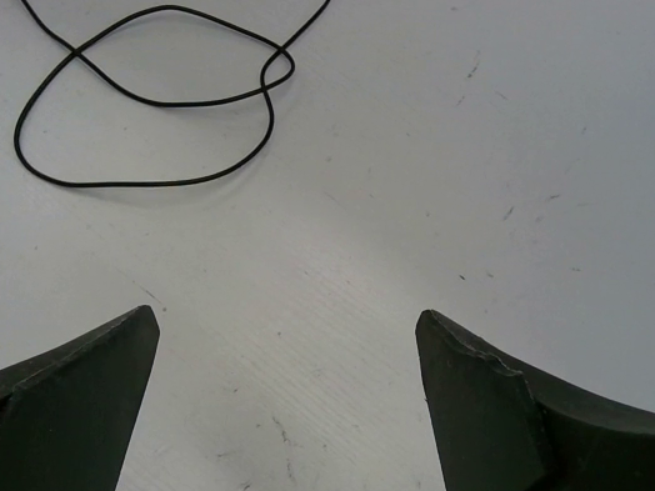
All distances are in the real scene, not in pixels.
the spot at (203, 71) to the spot at (99, 23) dist: 8.9 centimeters
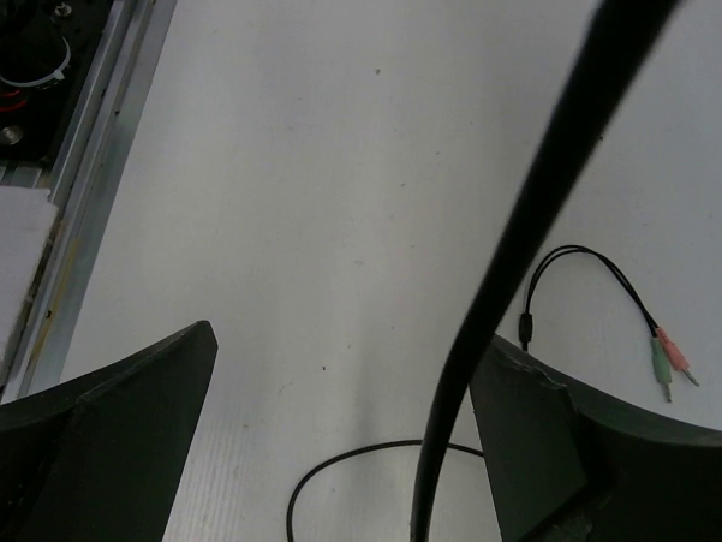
the spot at (334, 219) to the spot at (394, 71) dist: 17.0 centimeters
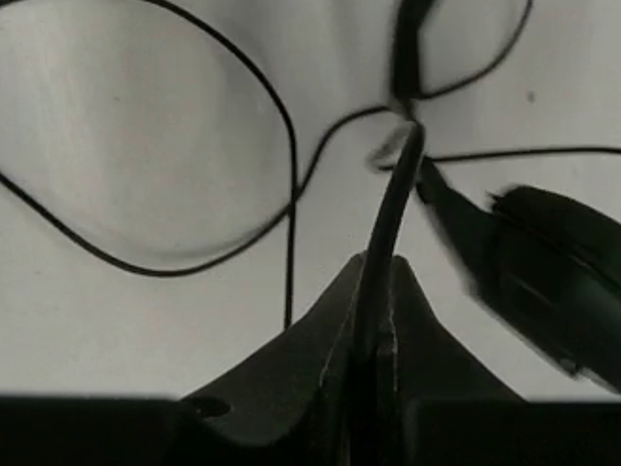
the spot at (351, 211) to the spot at (141, 2) dist: 15.5 centimeters
